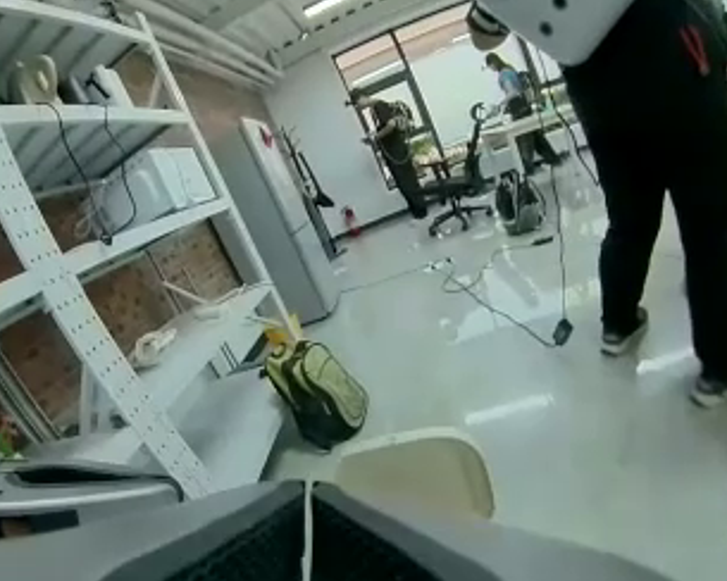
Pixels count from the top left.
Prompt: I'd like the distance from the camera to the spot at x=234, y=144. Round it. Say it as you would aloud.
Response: Two hundred fifteen centimetres.

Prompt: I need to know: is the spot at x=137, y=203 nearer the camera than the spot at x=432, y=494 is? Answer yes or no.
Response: No.

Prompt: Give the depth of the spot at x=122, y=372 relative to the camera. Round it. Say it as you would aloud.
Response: Seventy-two centimetres.

